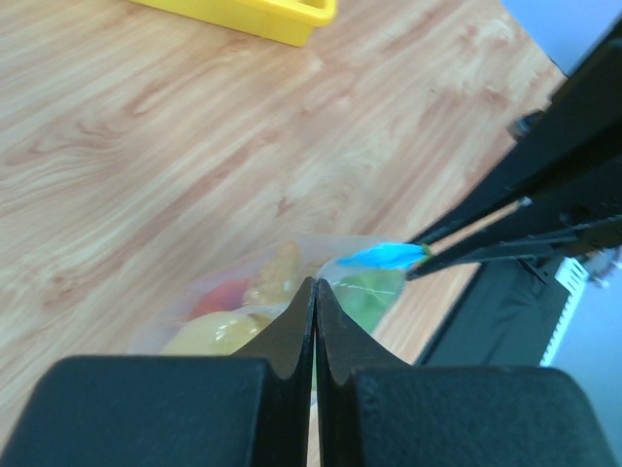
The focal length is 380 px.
more distant of the spot at pixel <578, 366> / the spot at pixel <51, 126> - the spot at pixel <578, 366>
distance camera to the spot at pixel <130, 253> - 31.1cm
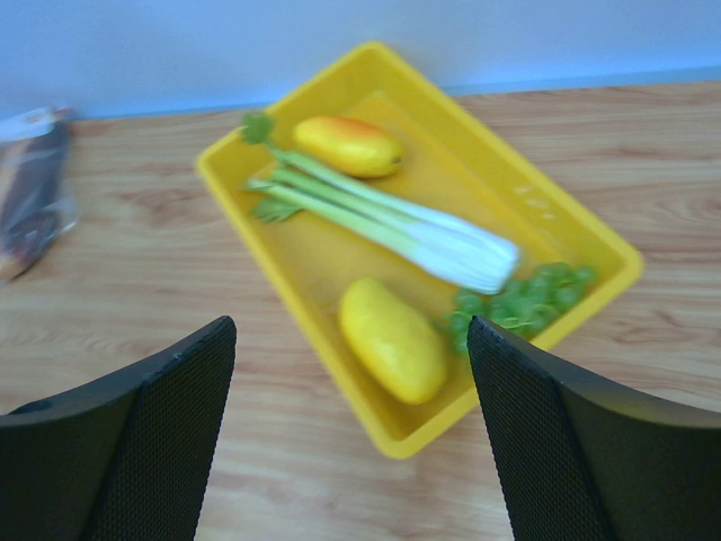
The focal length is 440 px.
more distant of the spot at pixel <355, 424> / the spot at pixel <43, 366> - the spot at pixel <43, 366>
distance camera to the spot at pixel <291, 281> - 43.1cm
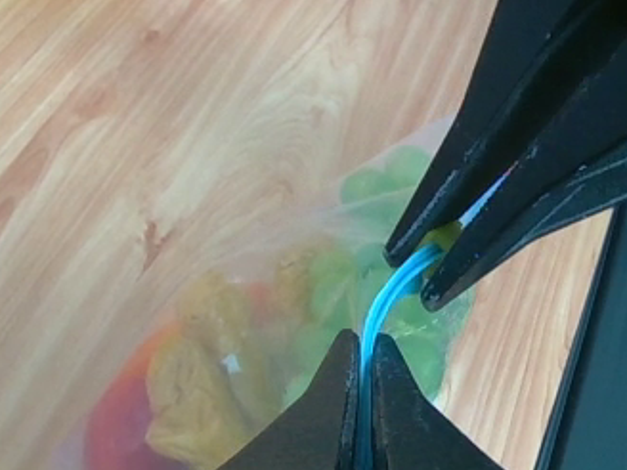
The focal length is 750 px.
more distant of the spot at pixel <331, 94> / the spot at pixel <148, 218> - the spot at pixel <331, 94>
distance camera to the spot at pixel <509, 92> - 13.0cm
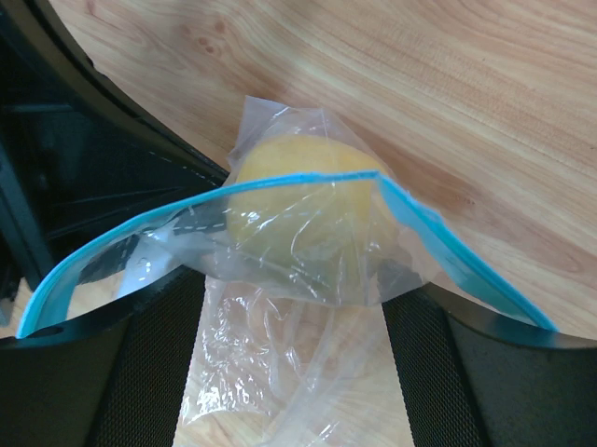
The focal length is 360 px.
more distant of the spot at pixel <443, 33> / the spot at pixel <31, 356> - the spot at pixel <443, 33>
distance camera to the spot at pixel <465, 384> - 7.6cm
